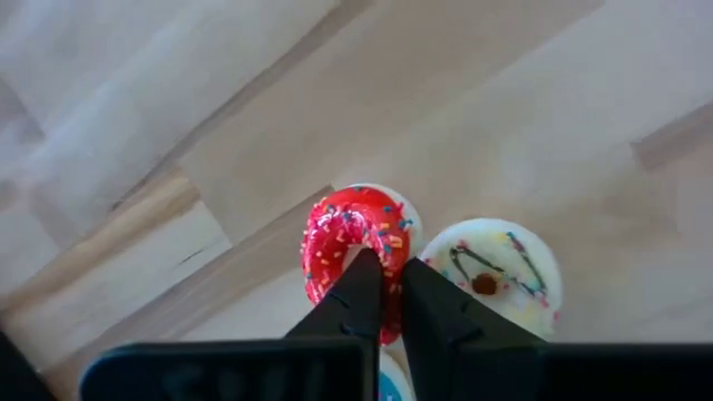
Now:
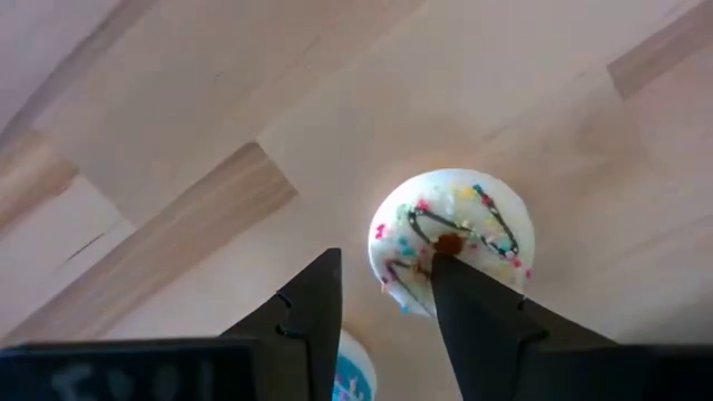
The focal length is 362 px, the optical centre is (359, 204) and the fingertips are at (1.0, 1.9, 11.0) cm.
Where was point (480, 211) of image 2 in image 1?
[511, 254]
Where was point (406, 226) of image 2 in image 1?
[448, 261]
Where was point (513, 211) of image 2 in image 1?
[541, 257]
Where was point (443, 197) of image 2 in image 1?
[481, 239]
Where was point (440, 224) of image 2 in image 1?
[478, 263]
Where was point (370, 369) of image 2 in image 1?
[406, 389]
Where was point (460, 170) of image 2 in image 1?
[499, 220]
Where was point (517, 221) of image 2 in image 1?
[545, 265]
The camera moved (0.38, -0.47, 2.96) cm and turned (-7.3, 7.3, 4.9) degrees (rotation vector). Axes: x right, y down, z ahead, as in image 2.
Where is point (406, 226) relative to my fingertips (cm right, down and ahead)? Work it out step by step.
Match in image 1: (448, 261)
Lens distortion: small
Corrected for the turn = (448, 261) rotated by (7.3, -7.3, -4.9) degrees = (402, 208)
Disparity in y = 208 − 226 = -18 px
Pixels from centre = 208 − 204 = 4 px
Depth = (focal length × move down − pixels from centre × move ahead) ÷ disparity = (362 × (-0.47) − 4 × 2.96) ÷ (-18) = (-170.14 − 11.84) ÷ (-18) = -181.98 ÷ (-18) = 10.1 cm
Right of the camera = (x − centre x) × depth ÷ focal length = (406 − 359) × 10.1 ÷ 362 = 1.3 cm
Down from the camera = (y − centre y) × depth ÷ focal length = (226 − 204) × 10.1 ÷ 362 = 0.6 cm
Offset = (right, down, depth) − fingertips = (1.3, 0.6, 10.1) − (1.0, 1.9, 11.0) = (0.3, -1.3, -0.9) cm
If I closed now, would that point be between the fingertips? maybe
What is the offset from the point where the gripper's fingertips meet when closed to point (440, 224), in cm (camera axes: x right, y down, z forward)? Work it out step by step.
Match in image 1: (478, 263)
Lens distortion: small
Corrected for the turn = (478, 263) rotated by (7.3, -7.3, -4.9) degrees = (430, 207)
Disparity in y = 207 − 224 = -17 px
Pixels from centre = 207 − 204 = 3 px
Depth = (focal length × move down − pixels from centre × move ahead) ÷ disparity = (362 × (-0.47) − 3 × 2.96) ÷ (-17) = (-170.14 − 8.88) ÷ (-17) = -179.02 ÷ (-17) = 10.5 cm
Right of the camera = (x − centre x) × depth ÷ focal length = (440 − 359) × 10.5 ÷ 362 = 2.3 cm
Down from the camera = (y − centre y) × depth ÷ focal length = (224 − 204) × 10.5 ÷ 362 = 0.6 cm
Offset = (right, down, depth) − fingertips = (2.3, 0.6, 10.5) − (1.0, 1.9, 11.0) = (1.3, -1.3, -0.5) cm
If I closed now, would that point be between the fingertips? maybe
